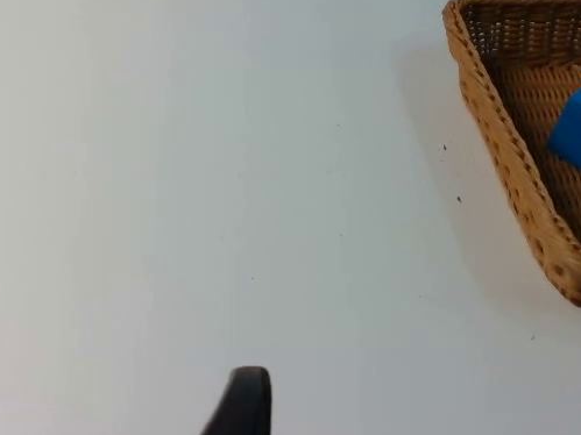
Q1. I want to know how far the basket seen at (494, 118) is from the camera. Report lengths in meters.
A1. Looks like 0.512 meters.

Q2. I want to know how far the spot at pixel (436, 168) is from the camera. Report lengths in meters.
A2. Looks like 0.558 meters.

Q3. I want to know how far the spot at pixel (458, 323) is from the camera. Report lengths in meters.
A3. Looks like 0.466 meters.

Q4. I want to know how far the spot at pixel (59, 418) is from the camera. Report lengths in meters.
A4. Looks like 0.404 meters.

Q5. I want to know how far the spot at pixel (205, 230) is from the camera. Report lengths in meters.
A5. Looks like 0.501 meters.

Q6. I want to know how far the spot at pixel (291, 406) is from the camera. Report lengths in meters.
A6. Looks like 0.420 meters.

